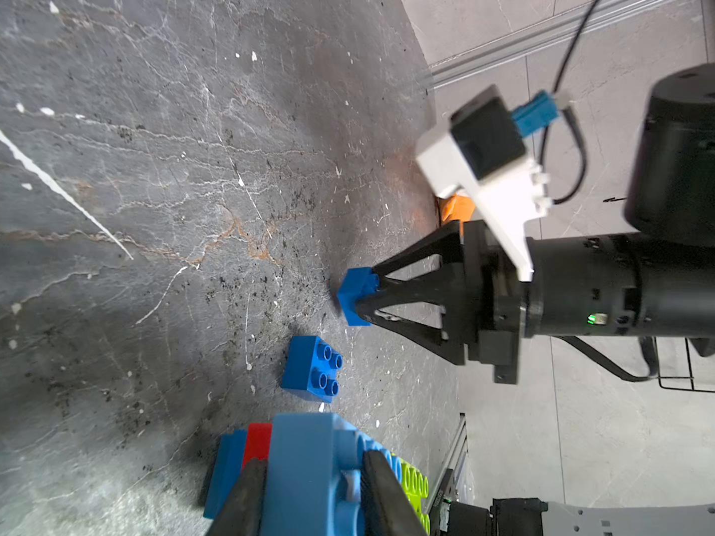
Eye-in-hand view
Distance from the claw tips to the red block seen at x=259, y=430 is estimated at 3.9 cm.
